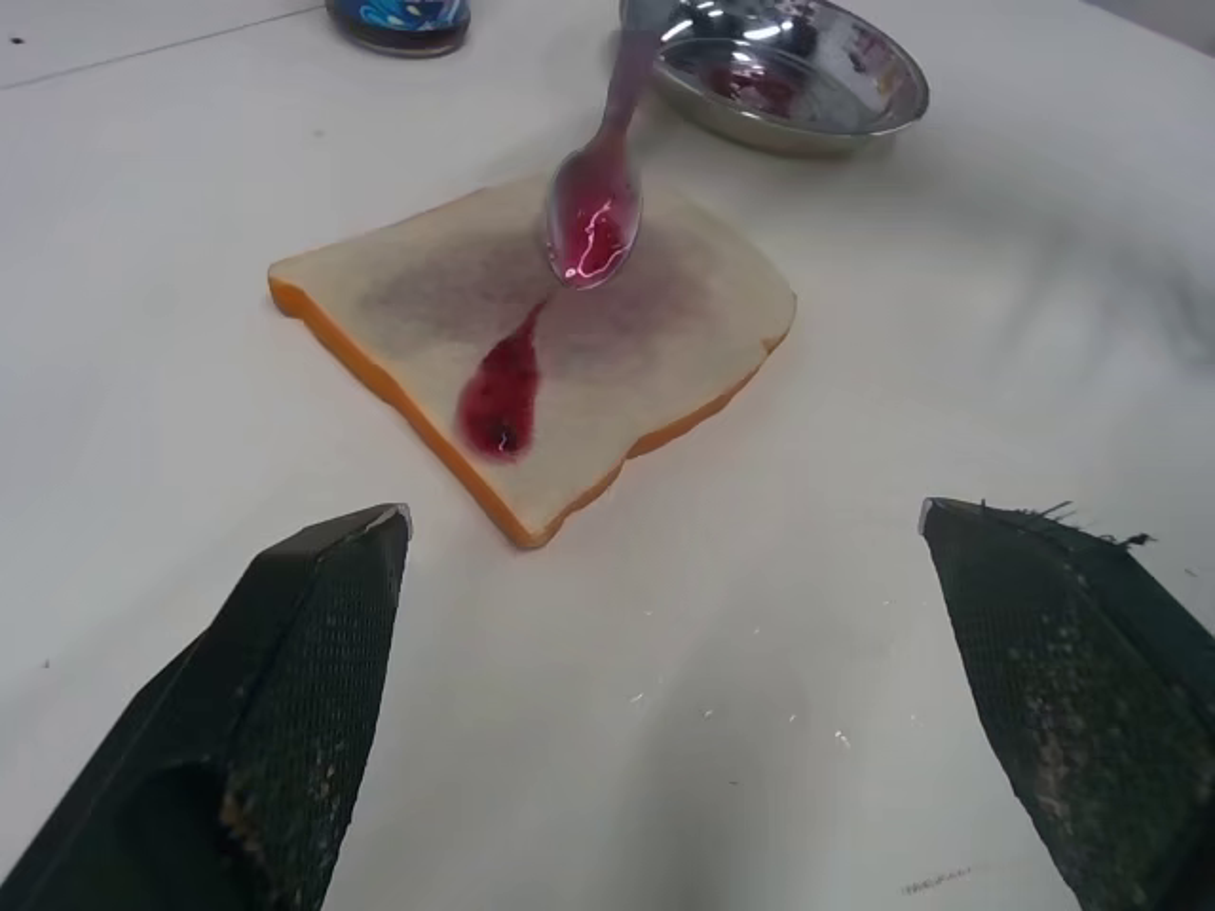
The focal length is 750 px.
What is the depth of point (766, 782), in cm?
15.5
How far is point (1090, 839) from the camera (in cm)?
6.8
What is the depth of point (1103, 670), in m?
0.067
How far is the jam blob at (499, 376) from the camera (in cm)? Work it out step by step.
Actual size ≈ 1.6 cm
Endpoints: (473, 374), (537, 381)
Size in the image = √((537 − 473)² + (381 − 374)²) = 64 px
Distance = focal length × actual size ÷ size in the image = 750 × 1.6 ÷ 64 = 18.8 cm
